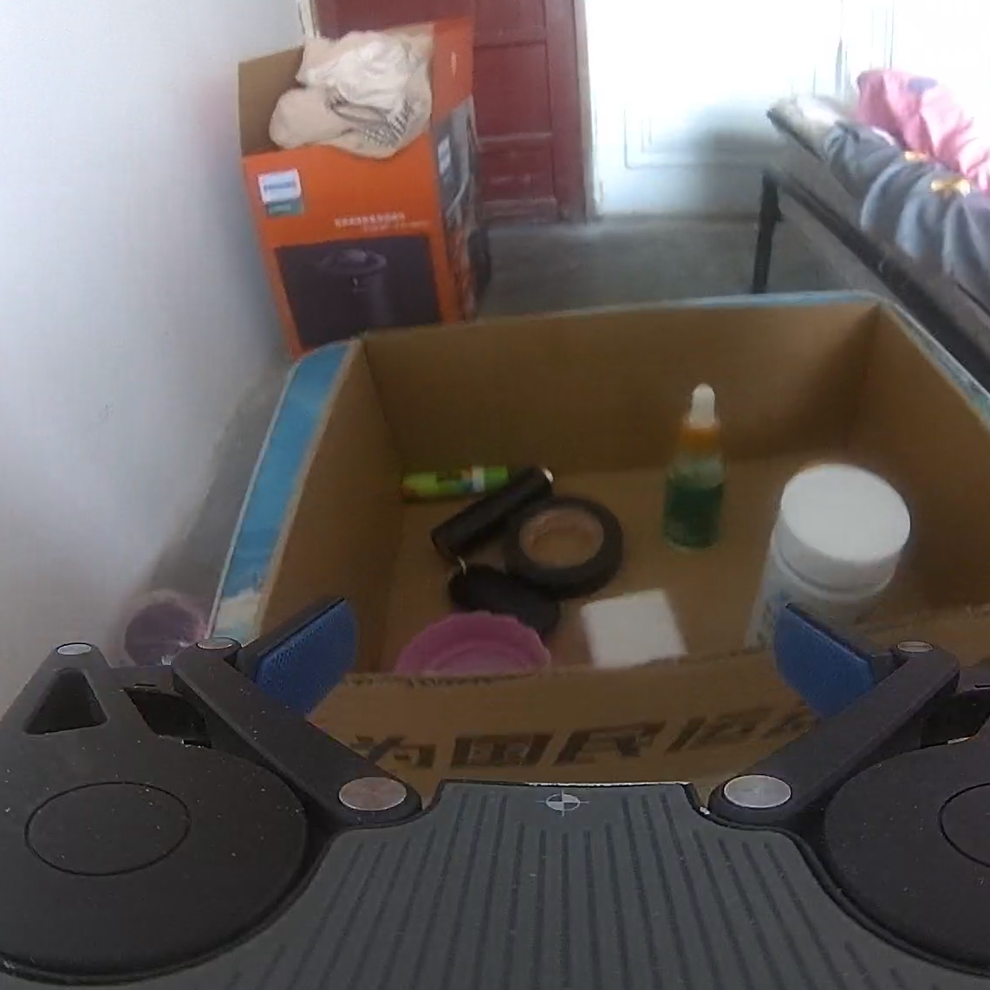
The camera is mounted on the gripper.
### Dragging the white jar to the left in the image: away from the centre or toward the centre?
toward the centre

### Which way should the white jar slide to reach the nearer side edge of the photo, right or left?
right

